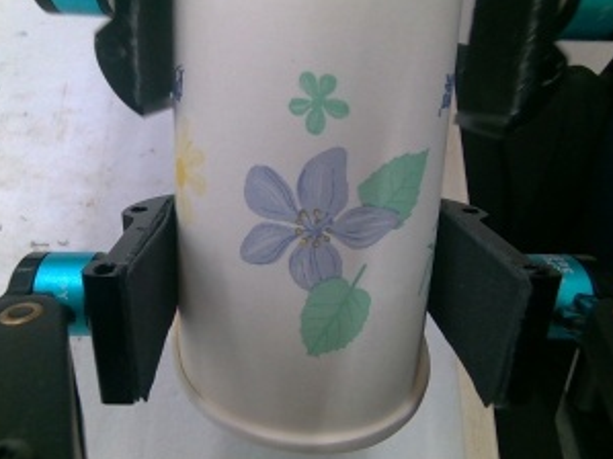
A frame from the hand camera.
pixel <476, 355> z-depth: 8 centimetres
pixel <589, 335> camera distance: 7 centimetres
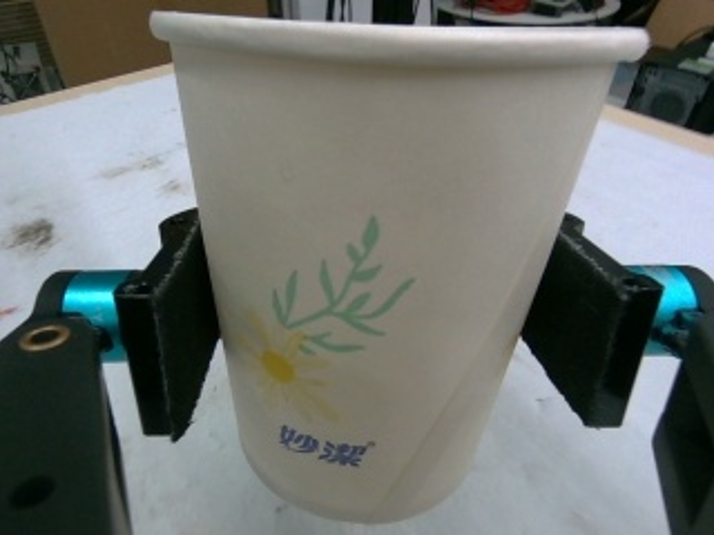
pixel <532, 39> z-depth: 5 centimetres
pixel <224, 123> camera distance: 6 centimetres
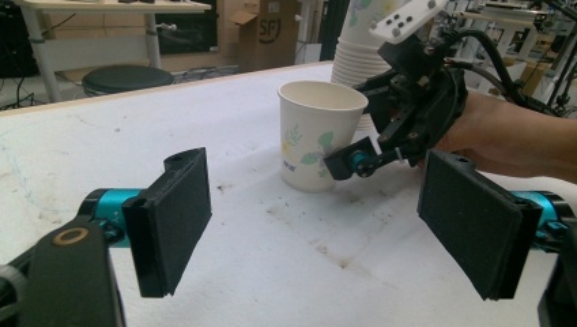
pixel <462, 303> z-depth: 18 centimetres
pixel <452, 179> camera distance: 9 centimetres
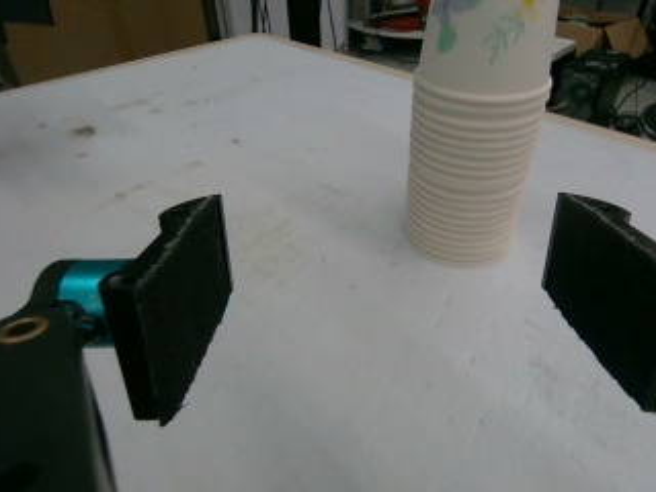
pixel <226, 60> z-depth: 62 centimetres
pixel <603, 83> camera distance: 150 centimetres
